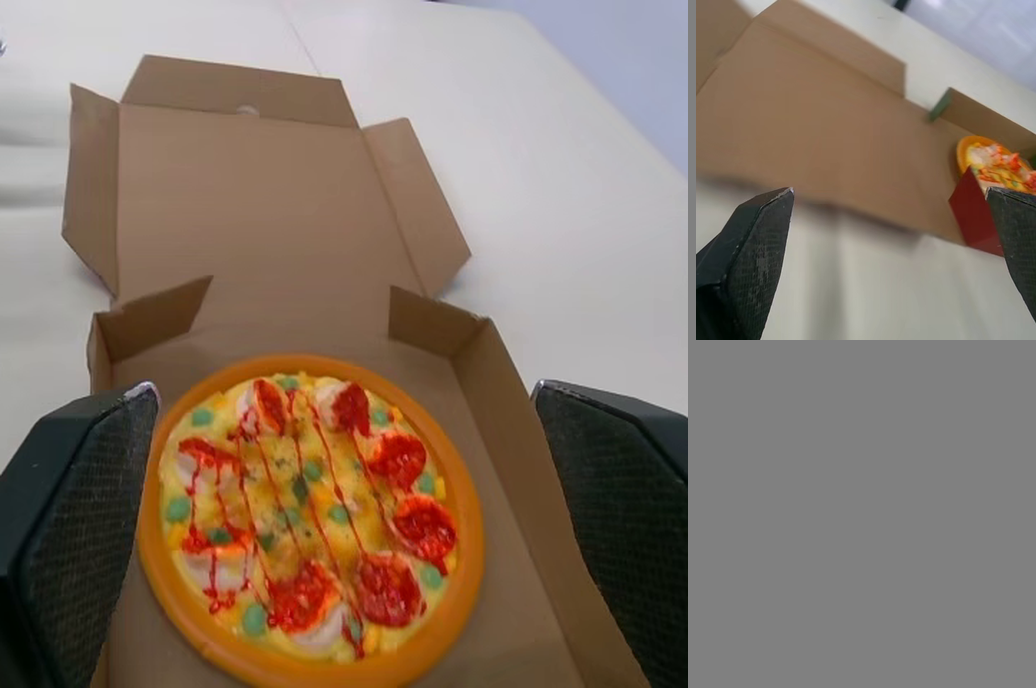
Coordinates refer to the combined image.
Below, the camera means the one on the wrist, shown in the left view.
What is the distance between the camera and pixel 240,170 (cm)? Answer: 42.4 cm
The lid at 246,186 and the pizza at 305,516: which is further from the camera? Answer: The lid
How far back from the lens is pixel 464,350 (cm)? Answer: 35.0 cm
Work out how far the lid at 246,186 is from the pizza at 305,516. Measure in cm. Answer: 25.6 cm
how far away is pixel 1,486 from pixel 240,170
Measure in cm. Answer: 39.4 cm
